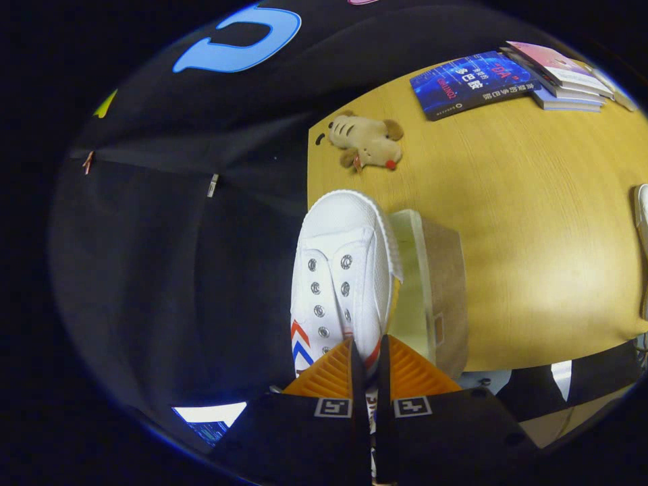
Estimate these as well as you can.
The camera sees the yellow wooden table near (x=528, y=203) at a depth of 22.3 centimeters.
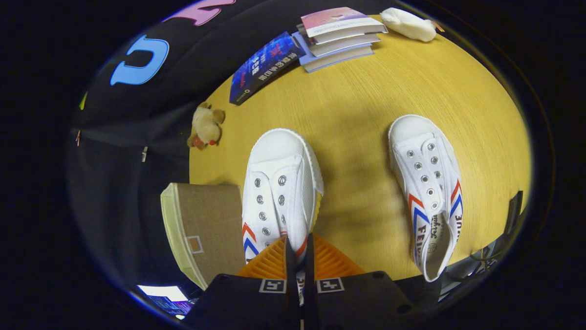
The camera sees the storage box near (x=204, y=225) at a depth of 25.6 centimeters.
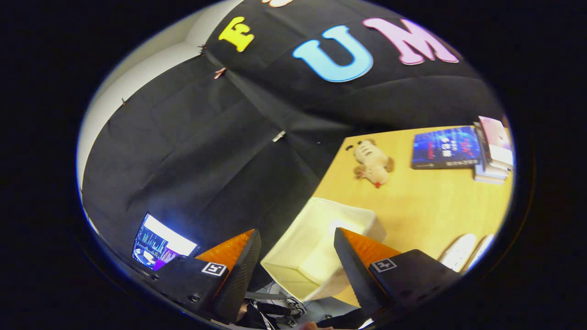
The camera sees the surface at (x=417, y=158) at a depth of 38.8 centimeters.
